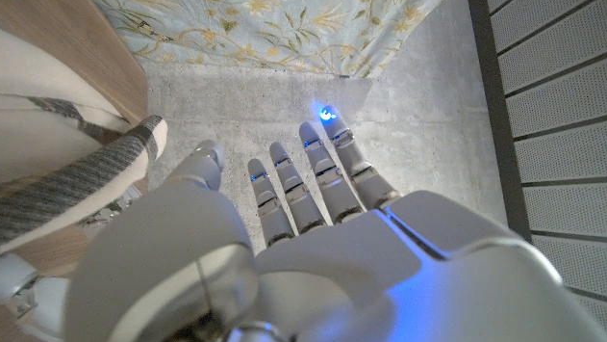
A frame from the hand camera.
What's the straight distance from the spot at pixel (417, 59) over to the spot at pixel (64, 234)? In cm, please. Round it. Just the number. 132
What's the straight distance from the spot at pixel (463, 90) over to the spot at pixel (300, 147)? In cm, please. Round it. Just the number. 90
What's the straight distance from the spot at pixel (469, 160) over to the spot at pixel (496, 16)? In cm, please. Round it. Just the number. 66
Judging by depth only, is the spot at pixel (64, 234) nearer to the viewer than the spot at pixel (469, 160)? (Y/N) Y
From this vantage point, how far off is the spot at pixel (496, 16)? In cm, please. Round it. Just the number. 109
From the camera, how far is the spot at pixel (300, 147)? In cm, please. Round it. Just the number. 84
